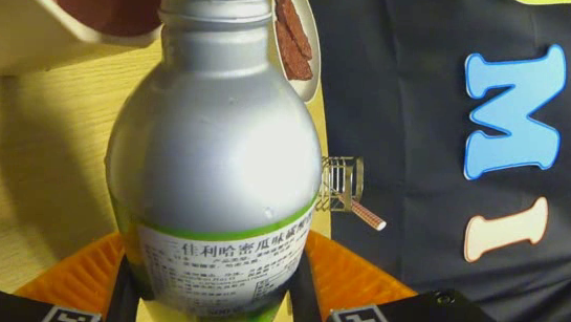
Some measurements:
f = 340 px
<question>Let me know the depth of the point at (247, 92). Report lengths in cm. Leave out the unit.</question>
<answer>7.8</answer>
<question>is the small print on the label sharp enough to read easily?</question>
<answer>No, the small print is blurry and hard to make out.</answer>
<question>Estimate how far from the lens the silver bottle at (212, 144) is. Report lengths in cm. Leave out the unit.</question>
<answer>7.4</answer>
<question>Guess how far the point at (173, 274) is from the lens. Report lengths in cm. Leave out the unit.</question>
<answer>9.2</answer>
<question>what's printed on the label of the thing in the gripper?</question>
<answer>Chinese characters</answer>
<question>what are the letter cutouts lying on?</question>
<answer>They're on a black, slightly creased sheet or cloth.</answer>
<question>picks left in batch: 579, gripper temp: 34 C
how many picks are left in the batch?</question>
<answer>There are 579 picks left in the batch.</answer>
